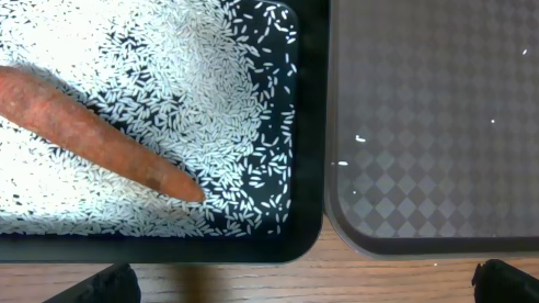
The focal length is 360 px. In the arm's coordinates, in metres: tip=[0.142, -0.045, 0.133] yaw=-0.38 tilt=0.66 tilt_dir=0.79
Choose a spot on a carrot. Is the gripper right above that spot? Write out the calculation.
Carrot: at (18, 93)
Where the gripper would land: (240, 235)
Offset right in the picture ≈ -0.119 m
Offset up in the picture ≈ 0.075 m
Picture right, in the arm's axes = (cos(yaw), sin(yaw)) = (cos(-0.38), sin(-0.38)) = (0.929, -0.371)
Picture up, in the arm's axes = (-sin(yaw), cos(yaw)) = (0.371, 0.929)
Move = offset right × picture right + offset up × picture up = -0.119 × (0.929, -0.371) + 0.075 × (0.371, 0.929) = (-0.083, 0.114) m
Goal = tip + move = (0.142, -0.045) + (-0.083, 0.114) = (0.059, 0.069) m
Distance to move = √((-0.083)² + 0.114²) = 0.141 m
Lined up (within 0.02 m)? 0.141 ≥ 0.02, so no
